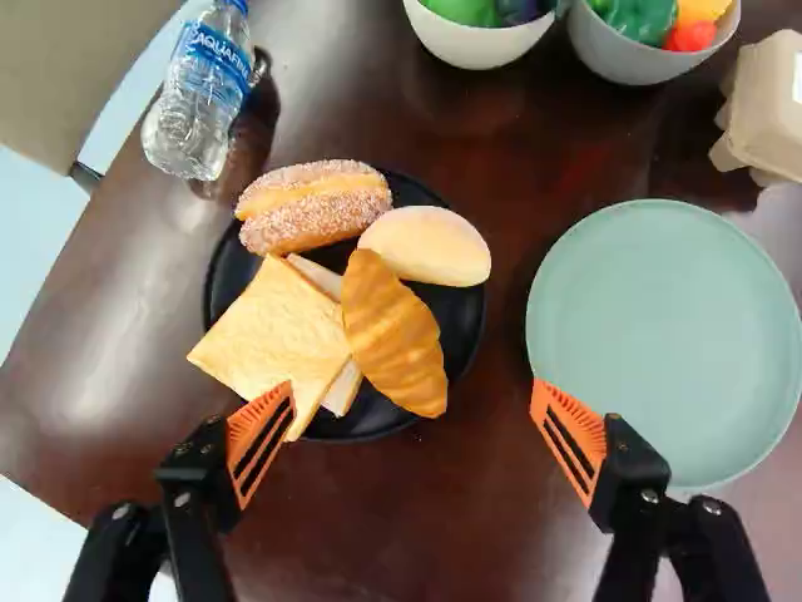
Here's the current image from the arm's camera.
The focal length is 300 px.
**After a horizontal flip (left swapped with right), which half of the image would the green plate at (664, 319) be in, left or right?**
Left

**In the picture, is moving to the green plate at (664, 319) from the centre a move away from or towards the right edge?**
Towards

